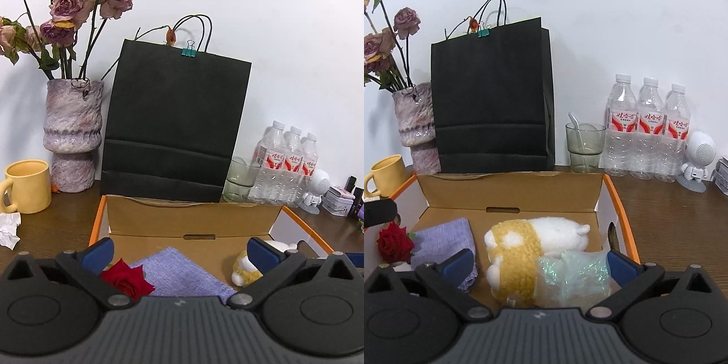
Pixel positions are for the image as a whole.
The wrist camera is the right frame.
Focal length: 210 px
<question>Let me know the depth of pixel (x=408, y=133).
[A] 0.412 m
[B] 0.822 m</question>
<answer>[A]</answer>
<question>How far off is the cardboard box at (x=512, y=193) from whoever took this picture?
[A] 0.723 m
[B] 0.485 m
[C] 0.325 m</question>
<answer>[C]</answer>
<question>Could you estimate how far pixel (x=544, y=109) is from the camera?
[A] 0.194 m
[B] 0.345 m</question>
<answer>[B]</answer>
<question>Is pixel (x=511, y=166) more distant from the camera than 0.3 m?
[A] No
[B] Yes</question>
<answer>[B]</answer>
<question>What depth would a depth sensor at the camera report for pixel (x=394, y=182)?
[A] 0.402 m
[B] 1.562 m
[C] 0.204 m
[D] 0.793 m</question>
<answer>[A]</answer>
